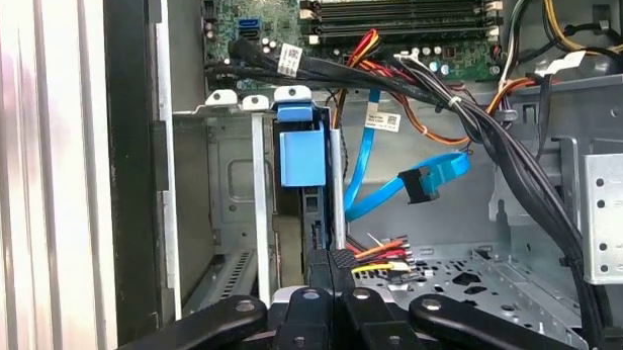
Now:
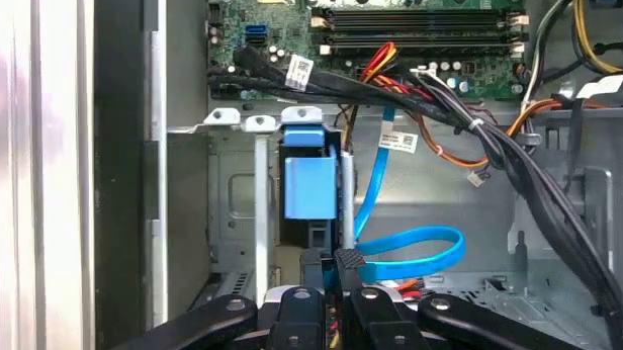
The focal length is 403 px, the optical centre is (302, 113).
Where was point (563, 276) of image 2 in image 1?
[542, 241]
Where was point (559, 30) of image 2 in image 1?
[532, 14]
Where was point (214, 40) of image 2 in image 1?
[210, 35]
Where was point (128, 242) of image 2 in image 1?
[142, 211]
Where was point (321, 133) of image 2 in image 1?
[310, 109]
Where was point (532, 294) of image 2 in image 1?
[515, 261]
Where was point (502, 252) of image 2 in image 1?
[485, 223]
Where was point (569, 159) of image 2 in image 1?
[540, 130]
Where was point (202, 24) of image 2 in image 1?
[198, 20]
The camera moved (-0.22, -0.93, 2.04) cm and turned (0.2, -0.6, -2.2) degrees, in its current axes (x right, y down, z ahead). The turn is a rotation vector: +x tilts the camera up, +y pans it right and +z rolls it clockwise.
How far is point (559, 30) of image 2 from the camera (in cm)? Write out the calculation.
In image 1: (532, 14)
Lens distortion: small
Without the rotation = (532, 14) rotated by (-0.2, 0.6, 2.2) degrees = (541, 24)
Disparity in x = 541 − 559 = -18 px
Pixels from centre = 541 − 302 = 239 px
Depth = (focal length × move right − pixels from centre × move ahead) ÷ disparity = (403 × (-0.22) − 239 × 2.04) ÷ (-18) = (-88.66 − 487.56) ÷ (-18) = -576.22 ÷ (-18) = 32.0 cm
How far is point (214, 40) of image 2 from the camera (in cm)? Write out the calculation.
In image 1: (210, 35)
Lens distortion: small
Without the rotation = (210, 35) rotated by (-0.2, 0.6, 2.2) degrees = (218, 33)
Disparity in y = 33 − 40 = -7 px, too small to triangulate
Estimated depth ≈ 30.4 cm
